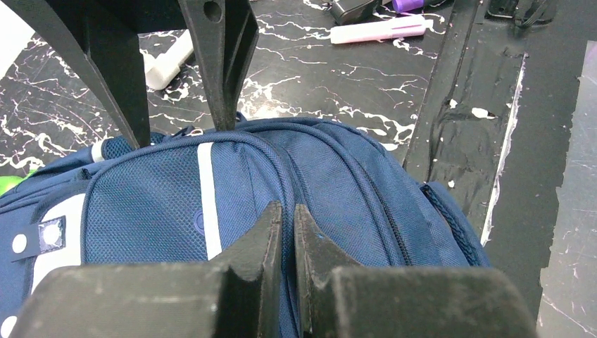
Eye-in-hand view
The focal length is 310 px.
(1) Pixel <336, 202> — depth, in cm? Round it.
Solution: It's roughly 16cm from the lens.
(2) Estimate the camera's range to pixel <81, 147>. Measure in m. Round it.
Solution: About 0.45m from the camera.
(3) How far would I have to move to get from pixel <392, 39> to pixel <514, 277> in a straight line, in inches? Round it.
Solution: My estimate is 12in.
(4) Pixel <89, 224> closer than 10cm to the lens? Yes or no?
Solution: no
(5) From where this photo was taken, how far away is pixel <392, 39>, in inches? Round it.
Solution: That's 15in.
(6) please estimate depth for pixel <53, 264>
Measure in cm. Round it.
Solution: Estimated at 22cm.
